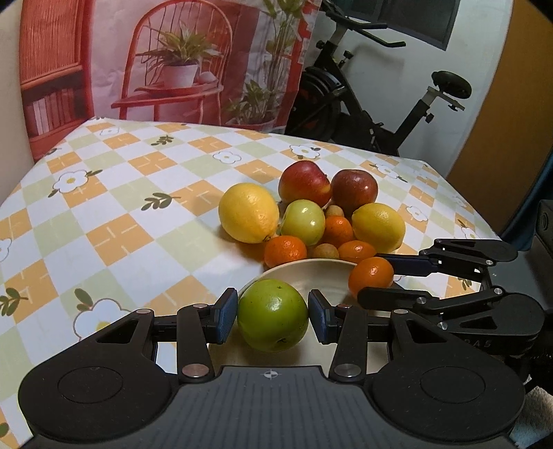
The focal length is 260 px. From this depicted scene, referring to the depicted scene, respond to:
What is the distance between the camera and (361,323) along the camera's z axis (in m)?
0.087

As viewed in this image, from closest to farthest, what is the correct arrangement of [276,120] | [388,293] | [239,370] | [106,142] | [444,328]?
[239,370], [444,328], [388,293], [106,142], [276,120]

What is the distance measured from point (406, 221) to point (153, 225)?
341 millimetres

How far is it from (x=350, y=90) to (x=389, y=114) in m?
0.304

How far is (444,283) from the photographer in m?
0.269

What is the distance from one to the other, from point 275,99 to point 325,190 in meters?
1.071

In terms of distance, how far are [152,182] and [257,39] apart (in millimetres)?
904

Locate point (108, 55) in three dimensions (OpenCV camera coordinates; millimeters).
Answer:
(-448, -490, 477)

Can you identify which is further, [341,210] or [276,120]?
[276,120]

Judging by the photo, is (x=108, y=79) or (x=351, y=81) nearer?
(x=108, y=79)

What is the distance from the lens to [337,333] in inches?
4.09

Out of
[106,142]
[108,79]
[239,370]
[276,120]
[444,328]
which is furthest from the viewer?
[276,120]

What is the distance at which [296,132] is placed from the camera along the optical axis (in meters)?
1.436

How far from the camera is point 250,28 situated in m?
0.768

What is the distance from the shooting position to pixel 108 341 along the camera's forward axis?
0.237ft

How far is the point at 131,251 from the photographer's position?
0.216 metres

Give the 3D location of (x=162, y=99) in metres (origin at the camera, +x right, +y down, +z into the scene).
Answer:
(-0.361, -0.446, 0.724)

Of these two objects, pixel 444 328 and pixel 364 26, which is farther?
pixel 364 26

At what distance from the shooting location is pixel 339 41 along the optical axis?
1.039m

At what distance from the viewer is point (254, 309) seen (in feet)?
0.453

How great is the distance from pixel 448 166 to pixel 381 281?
143.0 cm

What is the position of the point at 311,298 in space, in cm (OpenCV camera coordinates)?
(2.2, 3.6, 13.8)

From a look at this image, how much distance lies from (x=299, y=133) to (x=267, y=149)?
3.619 ft
